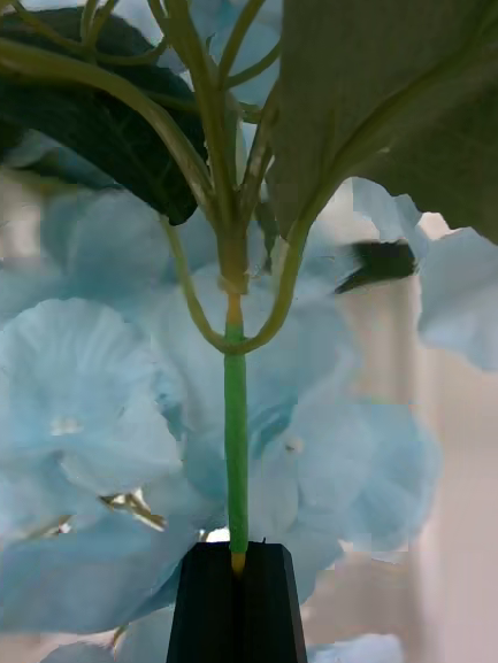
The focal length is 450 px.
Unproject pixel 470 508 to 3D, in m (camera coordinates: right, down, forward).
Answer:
(0.149, 0.119, 0.303)

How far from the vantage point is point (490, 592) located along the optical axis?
0.307 metres

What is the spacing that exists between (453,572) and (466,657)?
0.063 meters

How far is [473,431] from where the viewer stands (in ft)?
0.980

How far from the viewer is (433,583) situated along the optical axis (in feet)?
1.010

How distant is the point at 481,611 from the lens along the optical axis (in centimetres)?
30.9

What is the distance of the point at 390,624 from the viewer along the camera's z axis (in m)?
0.311

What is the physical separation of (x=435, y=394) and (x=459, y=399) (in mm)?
16

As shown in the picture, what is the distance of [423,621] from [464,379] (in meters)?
0.171

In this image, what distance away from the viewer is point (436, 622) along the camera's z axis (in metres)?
0.310

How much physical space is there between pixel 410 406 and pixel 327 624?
0.526 ft

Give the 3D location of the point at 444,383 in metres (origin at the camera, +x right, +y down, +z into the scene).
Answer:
(0.128, 0.034, 0.297)

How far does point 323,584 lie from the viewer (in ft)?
1.000

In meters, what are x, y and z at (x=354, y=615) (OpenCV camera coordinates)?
(0.073, 0.195, 0.308)

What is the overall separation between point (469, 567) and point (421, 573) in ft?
0.107

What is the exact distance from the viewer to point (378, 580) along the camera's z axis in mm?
308

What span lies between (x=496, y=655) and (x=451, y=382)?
19.5cm

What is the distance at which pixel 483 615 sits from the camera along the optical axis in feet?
1.013
